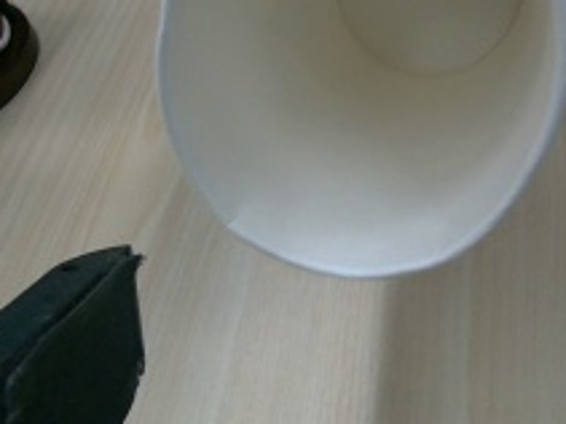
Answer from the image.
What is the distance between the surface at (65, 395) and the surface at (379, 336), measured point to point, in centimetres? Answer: about 13.7 cm
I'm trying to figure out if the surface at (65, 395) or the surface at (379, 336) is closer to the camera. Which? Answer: the surface at (65, 395)
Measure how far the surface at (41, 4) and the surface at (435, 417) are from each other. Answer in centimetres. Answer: about 32.1 cm
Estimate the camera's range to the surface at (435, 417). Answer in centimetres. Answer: about 17.6 cm
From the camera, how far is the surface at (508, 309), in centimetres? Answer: about 19.1 cm
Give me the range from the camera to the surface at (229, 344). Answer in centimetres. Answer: about 20.6 cm
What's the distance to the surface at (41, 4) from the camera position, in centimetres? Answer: about 35.8 cm
